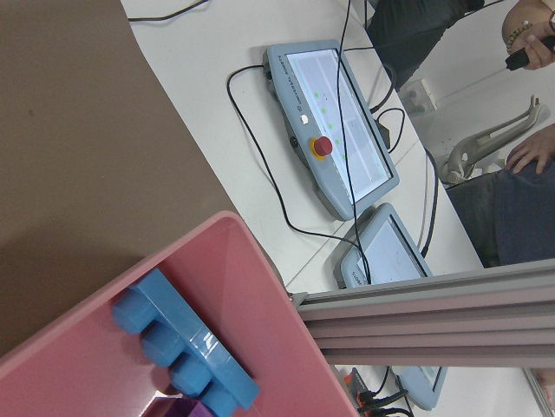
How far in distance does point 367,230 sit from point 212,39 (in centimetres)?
38.2

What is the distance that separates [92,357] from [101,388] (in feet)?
0.07

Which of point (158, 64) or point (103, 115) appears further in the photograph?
point (158, 64)

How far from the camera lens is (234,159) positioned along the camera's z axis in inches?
21.70

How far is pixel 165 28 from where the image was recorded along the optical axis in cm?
52.9

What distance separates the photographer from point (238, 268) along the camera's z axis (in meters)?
0.28

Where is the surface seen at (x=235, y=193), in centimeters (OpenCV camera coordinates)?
(-5.6, -2.3, 53.7)

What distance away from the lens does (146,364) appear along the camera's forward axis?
29.4cm

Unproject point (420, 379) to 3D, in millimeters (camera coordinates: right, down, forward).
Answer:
(232, 275, 658)

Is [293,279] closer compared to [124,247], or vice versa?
[124,247]

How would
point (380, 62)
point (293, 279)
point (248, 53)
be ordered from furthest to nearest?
1. point (380, 62)
2. point (248, 53)
3. point (293, 279)

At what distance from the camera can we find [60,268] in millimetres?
271

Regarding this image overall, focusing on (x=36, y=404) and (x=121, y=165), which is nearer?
(x=36, y=404)

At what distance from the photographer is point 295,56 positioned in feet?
2.16

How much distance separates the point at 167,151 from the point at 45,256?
0.438 feet

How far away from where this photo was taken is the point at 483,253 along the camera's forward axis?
1.06 metres

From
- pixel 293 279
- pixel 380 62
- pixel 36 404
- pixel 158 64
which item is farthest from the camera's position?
pixel 380 62

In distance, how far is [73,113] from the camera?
0.31 metres

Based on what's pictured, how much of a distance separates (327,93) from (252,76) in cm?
14.4

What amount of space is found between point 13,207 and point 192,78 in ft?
1.09

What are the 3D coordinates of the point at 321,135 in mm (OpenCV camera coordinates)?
(69, -121, 646)

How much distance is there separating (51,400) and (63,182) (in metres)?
0.14

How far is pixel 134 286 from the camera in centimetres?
27.0
